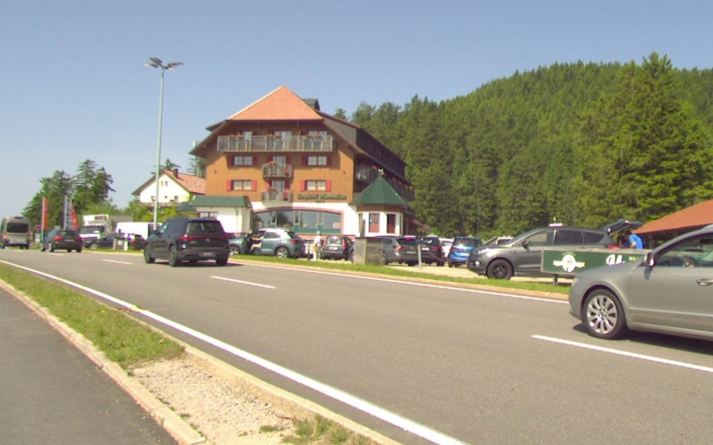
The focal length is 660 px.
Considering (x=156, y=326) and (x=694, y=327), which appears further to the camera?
(x=156, y=326)

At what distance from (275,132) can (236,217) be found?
10849mm

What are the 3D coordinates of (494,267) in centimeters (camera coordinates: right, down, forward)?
(388, 120, 1822)

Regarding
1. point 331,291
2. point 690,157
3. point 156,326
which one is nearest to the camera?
point 156,326

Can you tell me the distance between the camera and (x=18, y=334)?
940 centimetres

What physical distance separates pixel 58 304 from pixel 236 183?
234 ft

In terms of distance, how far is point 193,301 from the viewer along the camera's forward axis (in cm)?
1289

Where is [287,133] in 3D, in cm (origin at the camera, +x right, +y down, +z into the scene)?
(-795, -1037, 8056)

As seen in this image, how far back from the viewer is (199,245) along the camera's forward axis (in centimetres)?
2201

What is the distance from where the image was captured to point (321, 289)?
15384mm

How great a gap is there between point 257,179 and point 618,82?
1675 inches

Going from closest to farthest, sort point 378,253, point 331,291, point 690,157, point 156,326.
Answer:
1. point 156,326
2. point 331,291
3. point 378,253
4. point 690,157

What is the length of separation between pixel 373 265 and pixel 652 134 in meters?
52.4

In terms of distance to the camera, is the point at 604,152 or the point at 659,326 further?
the point at 604,152

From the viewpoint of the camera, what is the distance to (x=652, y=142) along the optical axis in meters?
63.7

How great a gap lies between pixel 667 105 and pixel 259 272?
181 feet

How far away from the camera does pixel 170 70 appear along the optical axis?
39.8 meters

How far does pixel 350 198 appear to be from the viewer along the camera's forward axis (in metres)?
78.2

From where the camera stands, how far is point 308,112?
78.7 meters

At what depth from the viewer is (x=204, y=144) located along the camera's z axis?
8127 cm

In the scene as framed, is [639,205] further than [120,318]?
Yes

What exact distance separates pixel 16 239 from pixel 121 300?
52.9 metres

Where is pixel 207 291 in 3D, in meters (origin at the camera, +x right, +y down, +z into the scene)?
(-3.16, 1.44, 14.86)
